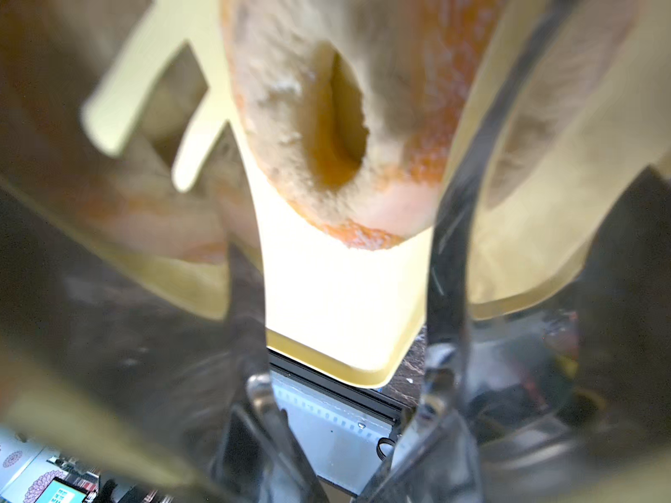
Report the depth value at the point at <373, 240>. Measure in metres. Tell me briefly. The estimated depth of the point at <373, 240> from the camera is 0.093 metres.
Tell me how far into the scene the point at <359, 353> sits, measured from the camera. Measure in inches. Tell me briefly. The z-distance from the camera to the point at <359, 353> is 8.4 inches.
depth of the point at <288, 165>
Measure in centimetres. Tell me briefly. Relative to the camera, the point at <288, 165> sits at a depth of 8.9 centimetres.
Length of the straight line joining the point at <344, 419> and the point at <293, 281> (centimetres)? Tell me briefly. Straight-line distance, the point at <344, 419> to the point at <293, 281>: 22.9 centimetres.
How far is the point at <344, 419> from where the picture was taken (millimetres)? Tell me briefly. The distance from the camera to the point at <344, 419> is 335 millimetres.
